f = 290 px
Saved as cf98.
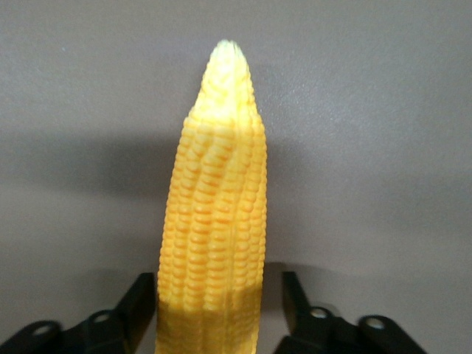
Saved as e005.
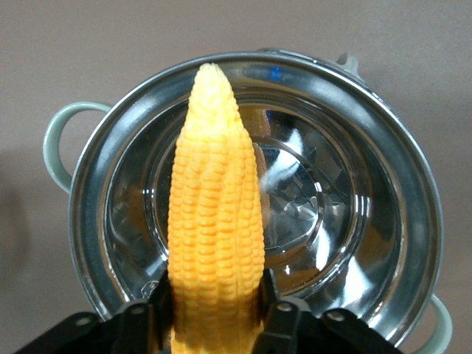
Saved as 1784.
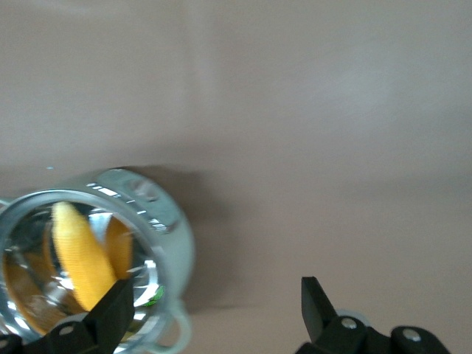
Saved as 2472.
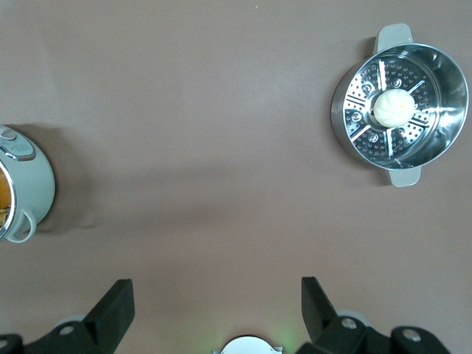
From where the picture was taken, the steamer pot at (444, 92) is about 22.5 inches away.
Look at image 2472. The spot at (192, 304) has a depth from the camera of 27.9 inches.
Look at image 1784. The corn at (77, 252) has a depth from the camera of 14.3 inches.
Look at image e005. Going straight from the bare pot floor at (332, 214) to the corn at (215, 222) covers 5.1 inches.
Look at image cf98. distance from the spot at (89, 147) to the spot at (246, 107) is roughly 3.5 inches
